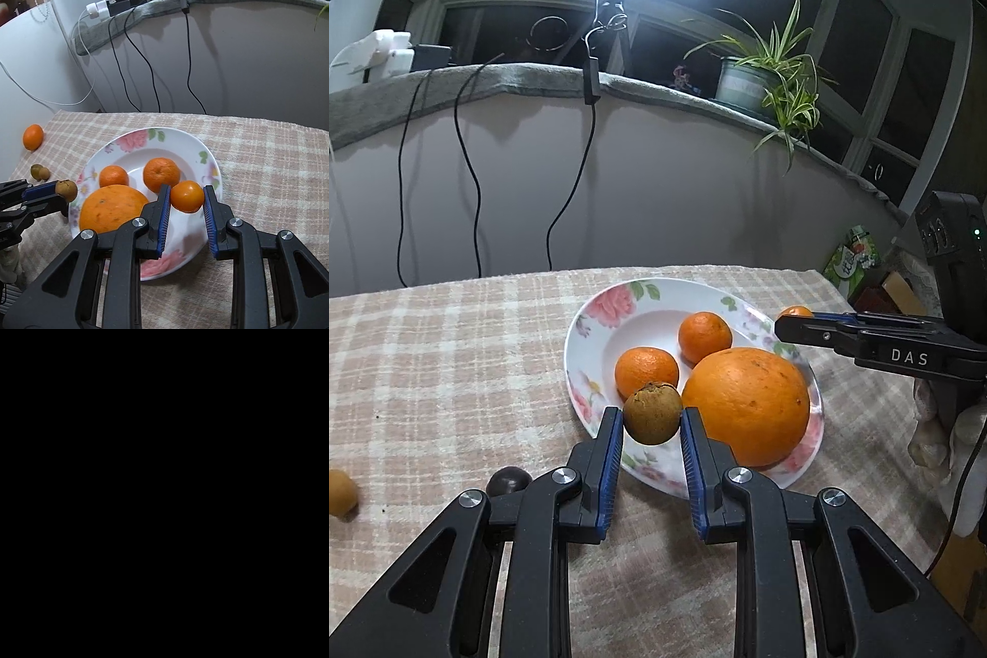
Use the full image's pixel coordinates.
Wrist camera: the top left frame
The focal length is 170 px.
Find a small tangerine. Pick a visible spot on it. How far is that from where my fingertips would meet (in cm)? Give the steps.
Where the fingertips would meet: at (186, 193), depth ≈ 12.9 cm
Small tangerine: at (187, 196), depth ≈ 10.4 cm
Ahead = object depth − fingertip depth = 10.4 − 12.9 = -2.5 cm
Right of the fingertips ≈ 0.0 cm
Down from the fingertips ≈ -0.5 cm
Distance = √(ahead² + right² + down²) = √((-2.5)² + 0.0² + (-0.5)²) = 2.5 cm
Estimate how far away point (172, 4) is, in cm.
26.8
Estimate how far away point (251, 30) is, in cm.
26.7
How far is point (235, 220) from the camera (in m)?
0.08
